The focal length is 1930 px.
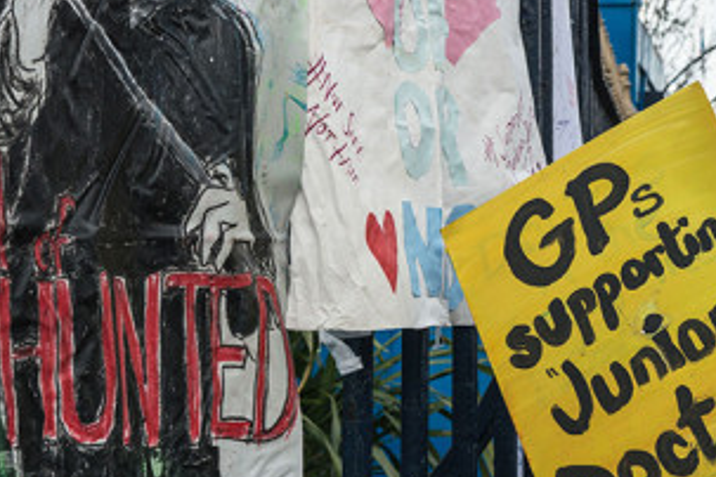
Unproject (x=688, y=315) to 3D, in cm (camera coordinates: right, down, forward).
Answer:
(53, 12, 315)

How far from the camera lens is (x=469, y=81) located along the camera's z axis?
11.9 ft

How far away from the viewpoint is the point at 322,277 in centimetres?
326

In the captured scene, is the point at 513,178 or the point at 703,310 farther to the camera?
the point at 513,178

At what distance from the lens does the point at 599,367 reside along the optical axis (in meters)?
3.16

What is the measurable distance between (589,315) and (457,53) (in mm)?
664

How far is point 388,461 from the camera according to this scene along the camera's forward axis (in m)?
5.32

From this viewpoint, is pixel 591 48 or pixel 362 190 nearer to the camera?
pixel 362 190

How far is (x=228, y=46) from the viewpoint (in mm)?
3131

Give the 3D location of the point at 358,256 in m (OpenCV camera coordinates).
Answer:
(0.00, 0.03, 3.31)

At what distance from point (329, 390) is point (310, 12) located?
2.50 m

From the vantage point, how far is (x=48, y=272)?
2.86 metres

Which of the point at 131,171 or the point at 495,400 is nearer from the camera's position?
the point at 131,171

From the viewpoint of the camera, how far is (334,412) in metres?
5.40

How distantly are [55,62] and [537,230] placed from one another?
0.85 meters

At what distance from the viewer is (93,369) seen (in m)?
2.92

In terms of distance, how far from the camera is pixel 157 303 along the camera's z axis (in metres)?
3.01

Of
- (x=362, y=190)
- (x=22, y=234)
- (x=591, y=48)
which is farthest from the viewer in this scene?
(x=591, y=48)

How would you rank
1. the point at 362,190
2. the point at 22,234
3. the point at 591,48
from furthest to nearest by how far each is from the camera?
the point at 591,48 > the point at 362,190 > the point at 22,234

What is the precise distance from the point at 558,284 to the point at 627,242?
0.43 ft

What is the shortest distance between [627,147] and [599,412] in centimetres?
44

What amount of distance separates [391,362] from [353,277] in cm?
250

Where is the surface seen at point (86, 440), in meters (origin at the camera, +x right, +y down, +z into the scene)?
(-0.41, 0.30, 2.89)
